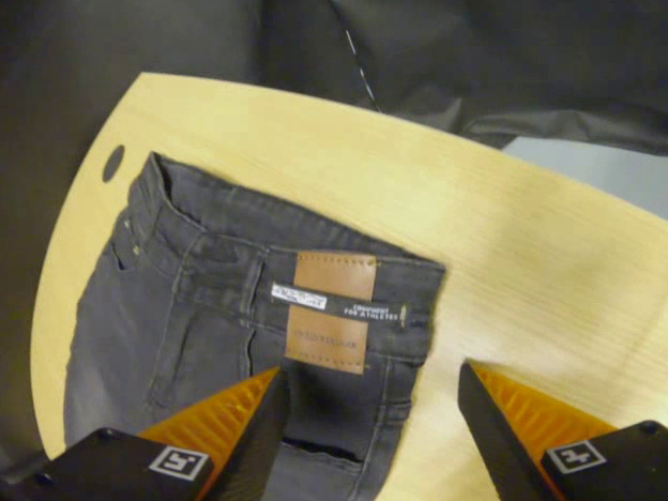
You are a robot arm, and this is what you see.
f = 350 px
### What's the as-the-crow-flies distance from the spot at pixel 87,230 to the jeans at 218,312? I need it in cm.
27.9cm

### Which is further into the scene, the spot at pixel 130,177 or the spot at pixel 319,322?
the spot at pixel 130,177

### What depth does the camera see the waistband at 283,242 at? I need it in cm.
20.4cm

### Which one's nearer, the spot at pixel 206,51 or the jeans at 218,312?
the jeans at 218,312

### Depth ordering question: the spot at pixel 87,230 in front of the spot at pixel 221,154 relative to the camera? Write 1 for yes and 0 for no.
0

